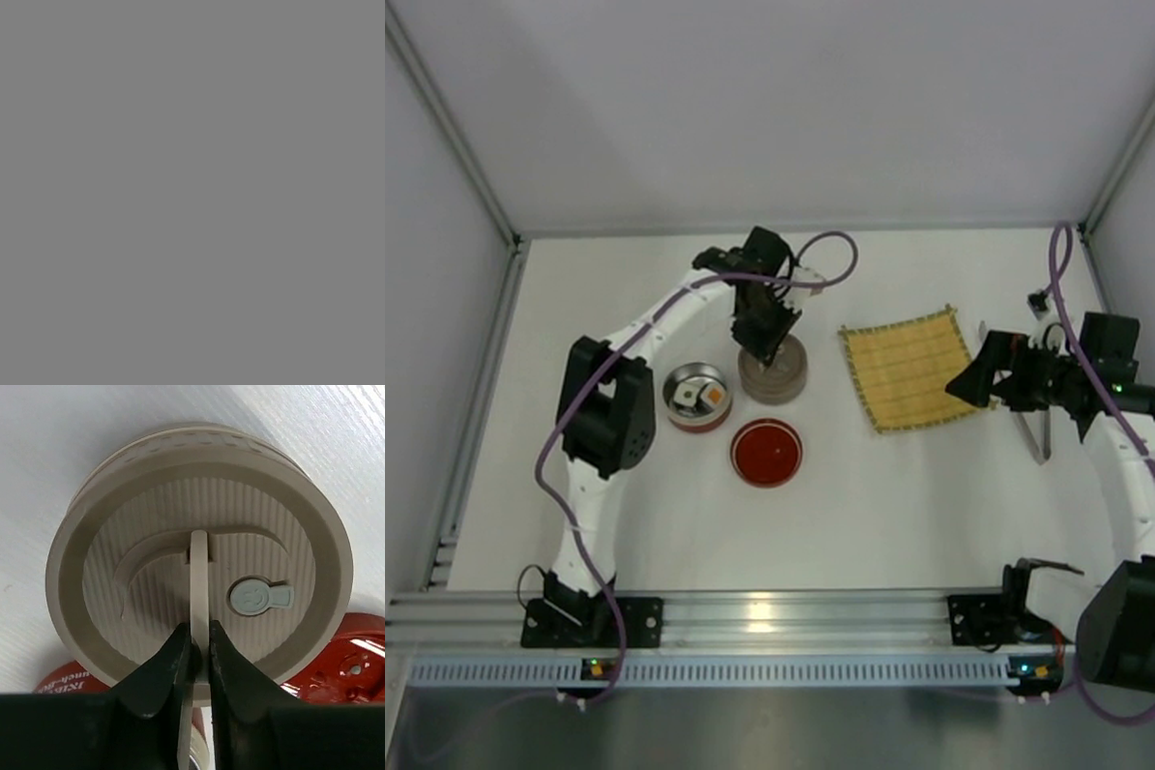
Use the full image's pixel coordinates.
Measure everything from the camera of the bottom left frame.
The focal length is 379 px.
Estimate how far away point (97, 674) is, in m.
0.152
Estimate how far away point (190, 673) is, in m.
0.122
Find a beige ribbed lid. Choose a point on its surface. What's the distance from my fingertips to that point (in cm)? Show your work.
Where the fingertips would meet: pixel (199, 631), depth ~ 14.9 cm
Beige ribbed lid: pixel (288, 547), depth ~ 13.9 cm
Ahead = object depth - fingertip depth = 13.9 - 14.9 = -1.0 cm
Right of the fingertips ~ 3.3 cm
Down from the fingertips ~ -3.2 cm
Distance = sqrt(ahead**2 + right**2 + down**2) = sqrt((-1.0)**2 + 3.3**2 + (-3.2)**2) = 4.7 cm
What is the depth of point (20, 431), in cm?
16.7
